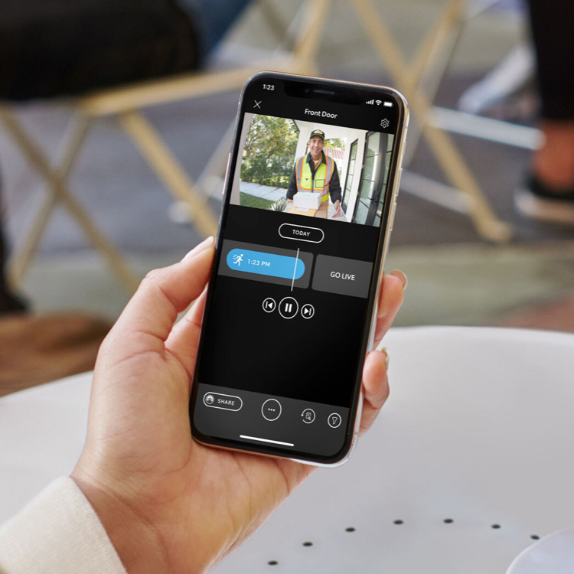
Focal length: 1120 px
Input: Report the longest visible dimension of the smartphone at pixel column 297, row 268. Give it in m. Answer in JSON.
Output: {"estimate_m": 0.142}
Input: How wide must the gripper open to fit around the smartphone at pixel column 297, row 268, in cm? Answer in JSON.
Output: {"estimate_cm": 6.1}
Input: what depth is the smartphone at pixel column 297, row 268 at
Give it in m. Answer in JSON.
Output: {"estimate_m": 0.423}
